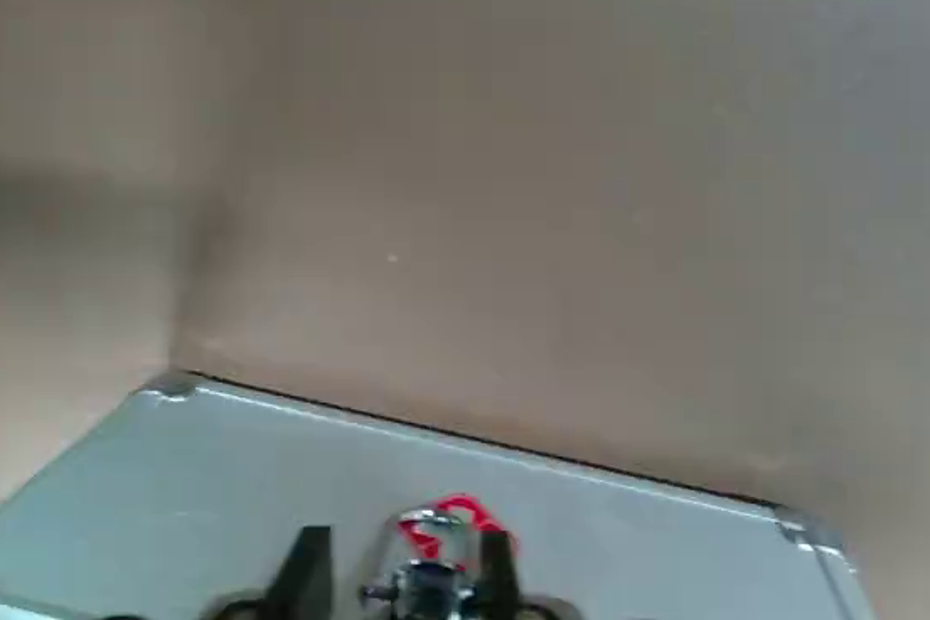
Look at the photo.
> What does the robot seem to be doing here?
Apparently reaching for a shiny metal part.
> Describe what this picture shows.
A pale grey panel with metal corners sits against plain brownish surfaces, with dark gripper fingers, a shiny metal part and a bright red piece near the bottom.
> How far from the tips of my gripper is the small metal latch seen at (430, 595)? Tell me briefly.
Something like 1.0cm.
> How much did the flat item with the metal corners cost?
Can't tell from the photo.
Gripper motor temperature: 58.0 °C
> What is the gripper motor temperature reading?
58.0 °C
